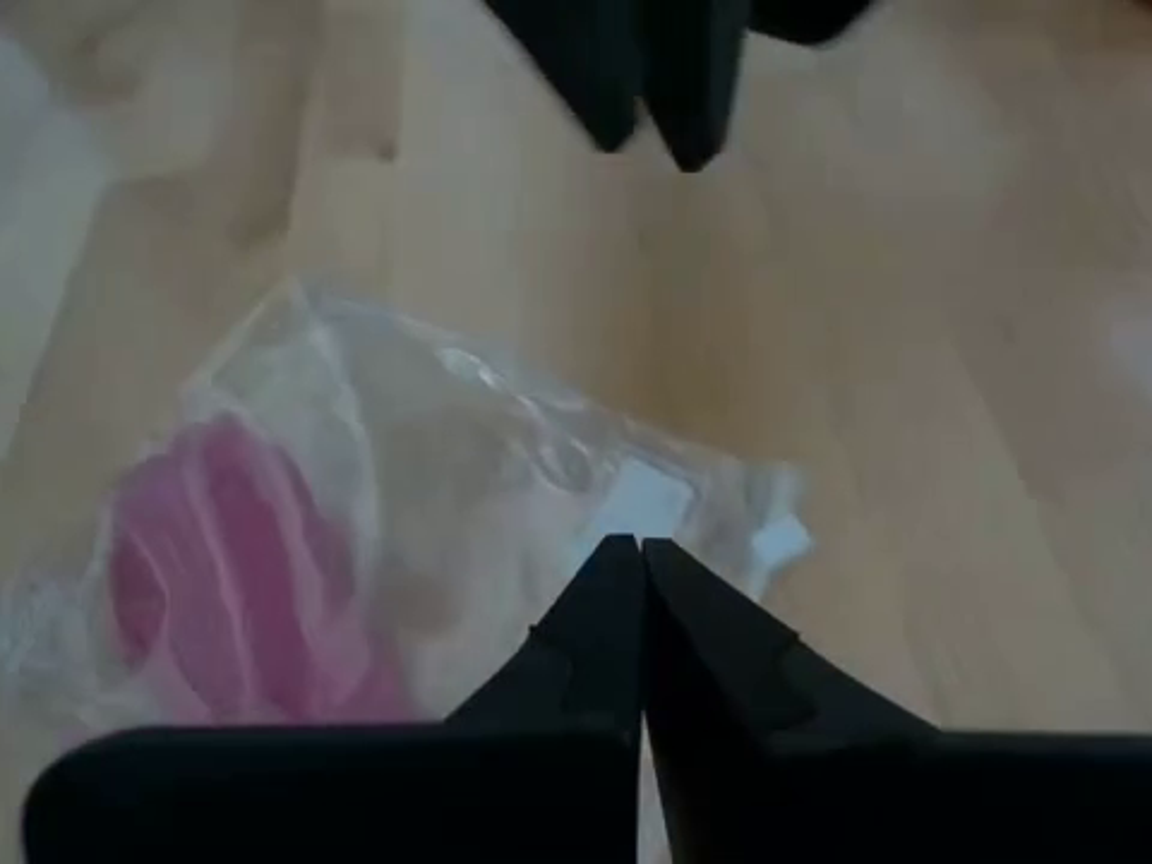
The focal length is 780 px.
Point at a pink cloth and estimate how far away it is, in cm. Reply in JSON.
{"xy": [250, 644], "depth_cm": 19.9}
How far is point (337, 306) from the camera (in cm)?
26.9
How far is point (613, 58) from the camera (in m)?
0.14
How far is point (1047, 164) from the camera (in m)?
0.27
